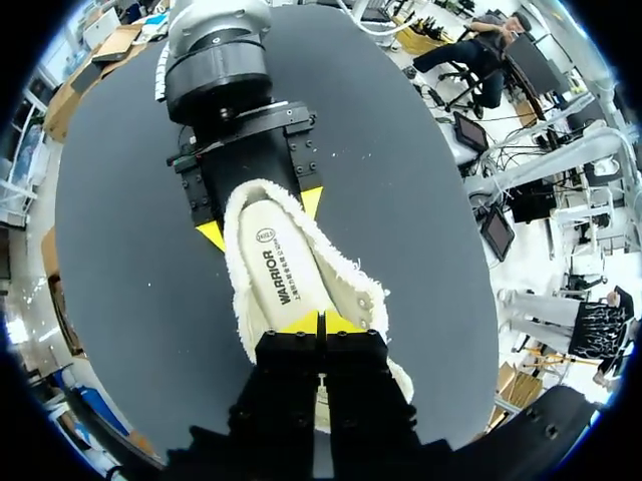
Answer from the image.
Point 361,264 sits 223 mm from the camera.
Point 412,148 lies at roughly 252 mm from the camera.
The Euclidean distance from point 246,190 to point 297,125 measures 68 mm.
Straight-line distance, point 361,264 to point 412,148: 170 mm.
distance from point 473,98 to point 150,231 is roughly 2358 mm
